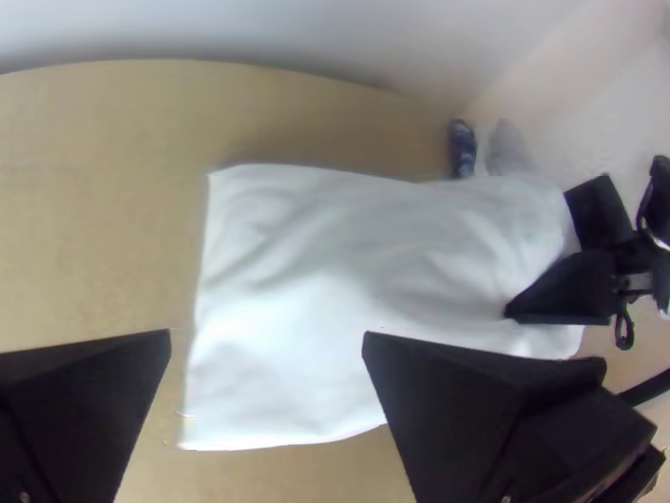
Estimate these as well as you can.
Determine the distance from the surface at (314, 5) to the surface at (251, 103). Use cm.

30.6

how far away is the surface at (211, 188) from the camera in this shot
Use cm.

25.3

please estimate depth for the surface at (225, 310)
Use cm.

21.1

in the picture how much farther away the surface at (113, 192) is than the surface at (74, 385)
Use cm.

16.0

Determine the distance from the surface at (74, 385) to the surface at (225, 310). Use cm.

16.7

